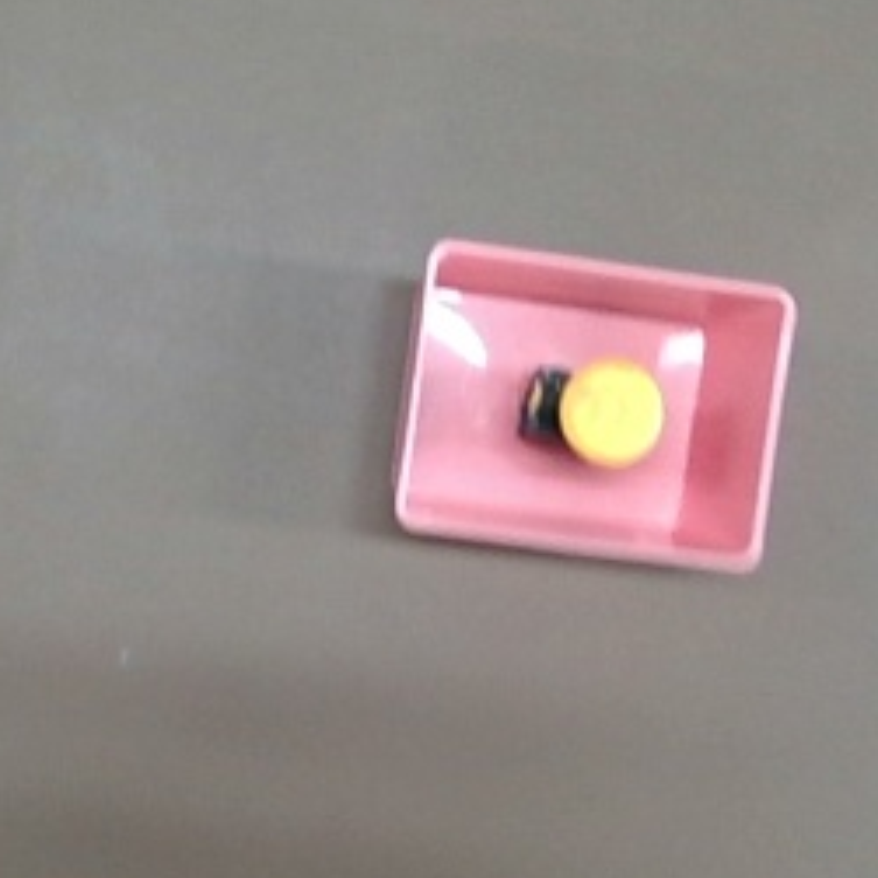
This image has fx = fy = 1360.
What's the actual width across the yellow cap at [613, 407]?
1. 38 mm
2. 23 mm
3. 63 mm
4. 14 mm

1

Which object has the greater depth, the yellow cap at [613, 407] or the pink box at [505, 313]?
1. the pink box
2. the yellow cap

1

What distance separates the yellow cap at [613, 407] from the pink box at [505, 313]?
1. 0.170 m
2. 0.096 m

2

